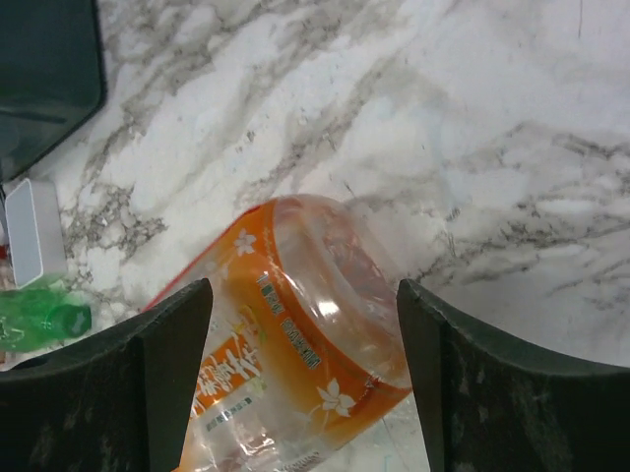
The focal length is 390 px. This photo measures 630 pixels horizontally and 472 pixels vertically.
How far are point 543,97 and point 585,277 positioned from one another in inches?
2.94

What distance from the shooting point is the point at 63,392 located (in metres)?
0.065

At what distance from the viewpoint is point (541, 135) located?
0.158 meters

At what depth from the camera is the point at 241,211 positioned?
251 mm

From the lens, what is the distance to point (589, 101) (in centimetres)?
14.9

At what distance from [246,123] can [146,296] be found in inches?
6.49

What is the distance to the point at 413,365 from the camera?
12.6cm

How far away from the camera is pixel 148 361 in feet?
0.315

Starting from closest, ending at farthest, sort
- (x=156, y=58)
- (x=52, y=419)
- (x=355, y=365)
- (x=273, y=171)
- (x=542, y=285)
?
(x=52, y=419) < (x=355, y=365) < (x=542, y=285) < (x=273, y=171) < (x=156, y=58)

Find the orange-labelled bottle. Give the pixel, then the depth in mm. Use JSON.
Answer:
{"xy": [295, 383], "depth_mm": 145}

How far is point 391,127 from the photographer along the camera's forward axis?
194 millimetres

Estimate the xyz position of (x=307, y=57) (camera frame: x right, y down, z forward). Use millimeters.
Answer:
(-6, -105, 222)

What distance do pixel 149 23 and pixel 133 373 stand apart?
0.313m

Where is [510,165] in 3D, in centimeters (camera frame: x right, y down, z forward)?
(8.2, -3.1, 16.4)

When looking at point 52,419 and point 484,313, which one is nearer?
point 52,419

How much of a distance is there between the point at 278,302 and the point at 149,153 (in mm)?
223

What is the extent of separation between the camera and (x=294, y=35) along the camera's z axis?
0.227 m

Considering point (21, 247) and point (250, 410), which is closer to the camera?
point (250, 410)
